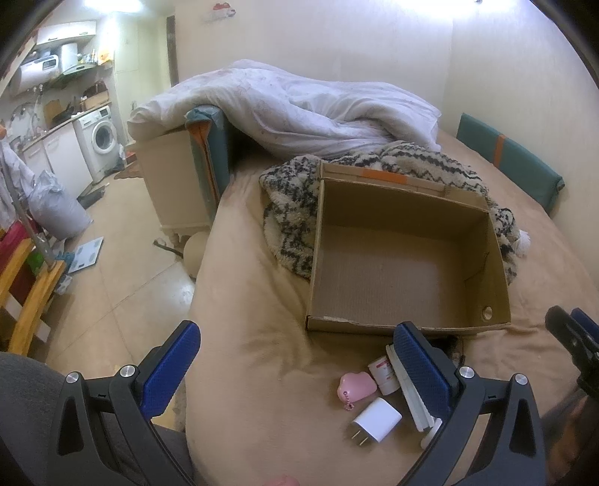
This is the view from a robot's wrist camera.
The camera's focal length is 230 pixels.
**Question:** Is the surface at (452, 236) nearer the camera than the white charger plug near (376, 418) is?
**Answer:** no

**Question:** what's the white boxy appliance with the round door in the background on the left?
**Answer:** it's a front-loading washing machine.

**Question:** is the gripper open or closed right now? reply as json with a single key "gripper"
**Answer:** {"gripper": "open"}

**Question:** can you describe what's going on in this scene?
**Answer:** it's a lived-in room with a bed covered in a tan sheet, with a few small items and a container on it and rumpled bedding piled behind. on the left, a tiled floor leads back to a kitchen area with a washing machine and white cabinets. the gripper's dark jaws with blue pads reach in from the bottom of the view.

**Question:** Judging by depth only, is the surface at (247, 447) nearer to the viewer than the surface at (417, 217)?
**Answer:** yes

